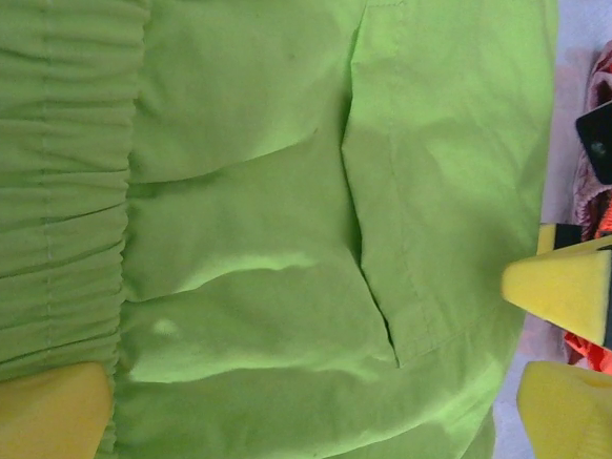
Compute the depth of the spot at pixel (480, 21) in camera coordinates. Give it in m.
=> 0.164 meters
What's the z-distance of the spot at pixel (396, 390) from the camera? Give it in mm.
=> 151 millimeters
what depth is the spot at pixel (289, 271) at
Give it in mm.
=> 126 millimeters
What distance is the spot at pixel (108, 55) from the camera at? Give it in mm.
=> 84 millimeters
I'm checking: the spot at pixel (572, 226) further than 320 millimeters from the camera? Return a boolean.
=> false
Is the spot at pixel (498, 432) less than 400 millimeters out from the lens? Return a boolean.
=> true
